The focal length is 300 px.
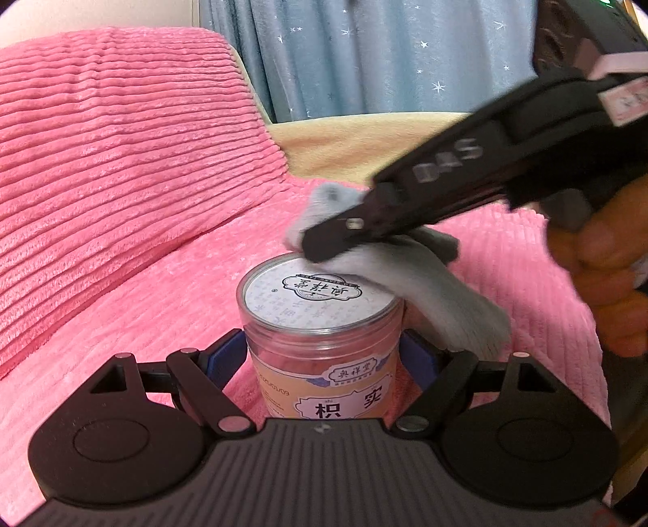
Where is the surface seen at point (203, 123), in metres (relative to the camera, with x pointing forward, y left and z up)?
(0.452, 0.221, 0.239)

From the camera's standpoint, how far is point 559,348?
17.9cm

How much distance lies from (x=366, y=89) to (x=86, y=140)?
577 mm

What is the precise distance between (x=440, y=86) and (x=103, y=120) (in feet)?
2.073

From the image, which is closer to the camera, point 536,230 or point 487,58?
point 536,230

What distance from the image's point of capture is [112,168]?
0.985 ft

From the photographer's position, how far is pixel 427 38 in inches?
19.67

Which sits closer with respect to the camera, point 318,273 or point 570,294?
point 318,273

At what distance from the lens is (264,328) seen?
108 mm

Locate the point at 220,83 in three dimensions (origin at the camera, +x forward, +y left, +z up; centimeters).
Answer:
(49.2, 21.9, 35.2)

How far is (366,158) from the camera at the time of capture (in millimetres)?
565

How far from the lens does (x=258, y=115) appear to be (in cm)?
58.4

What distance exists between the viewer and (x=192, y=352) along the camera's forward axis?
0.321 ft

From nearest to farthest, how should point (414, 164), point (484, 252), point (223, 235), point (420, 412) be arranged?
point (420, 412)
point (414, 164)
point (484, 252)
point (223, 235)

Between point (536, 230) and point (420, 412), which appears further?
point (536, 230)

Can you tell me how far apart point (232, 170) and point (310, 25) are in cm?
45.1

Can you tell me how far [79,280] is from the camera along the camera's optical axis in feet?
0.851

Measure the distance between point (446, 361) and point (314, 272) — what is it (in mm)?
71

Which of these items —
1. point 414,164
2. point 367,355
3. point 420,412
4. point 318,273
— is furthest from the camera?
point 318,273

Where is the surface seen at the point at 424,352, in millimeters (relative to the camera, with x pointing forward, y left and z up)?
(107, -35, -34)

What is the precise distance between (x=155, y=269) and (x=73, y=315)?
0.428 feet

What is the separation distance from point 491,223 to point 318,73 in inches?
22.31

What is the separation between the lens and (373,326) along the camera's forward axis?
10.9 centimetres
